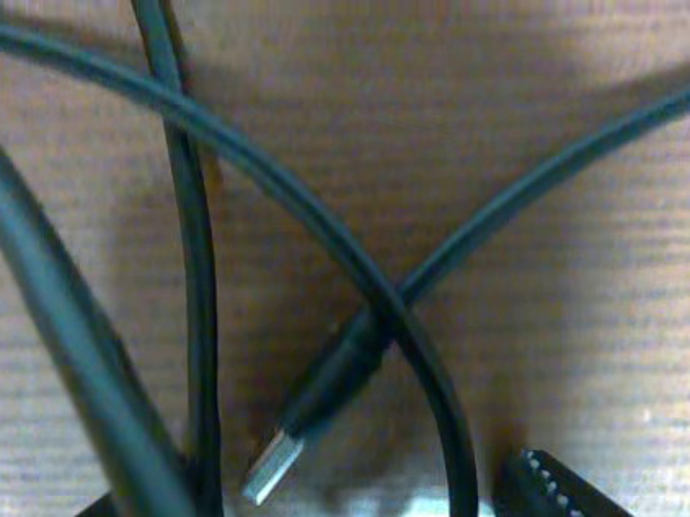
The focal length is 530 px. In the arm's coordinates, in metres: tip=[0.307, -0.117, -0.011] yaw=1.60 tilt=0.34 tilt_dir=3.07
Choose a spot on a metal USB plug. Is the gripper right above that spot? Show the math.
Metal USB plug: at (279, 465)
Spot straight below the gripper: (350, 473)
Error right in the image ≈ -0.013 m
Error up in the image ≈ 0.001 m
Image right, in the arm's axes = (cos(yaw), sin(yaw)) = (cos(1.60), sin(1.60)) = (-0.029, 1.000)
Image up, in the arm's axes = (-sin(yaw), cos(yaw)) = (-1.000, -0.029)
Move = error right * image right + error up * image up = -0.013 * (-0.029, 1.000) + 0.001 * (-1.000, -0.029) = (-0.001, -0.013) m
Goal = tip + move = (0.307, -0.117) + (-0.001, -0.013) = (0.306, -0.130) m
Distance to move = sqrt((-0.001)^2 + (-0.013)^2) = 0.013 m
Lined up (within 0.02 m)? 0.013 < 0.02, so yes
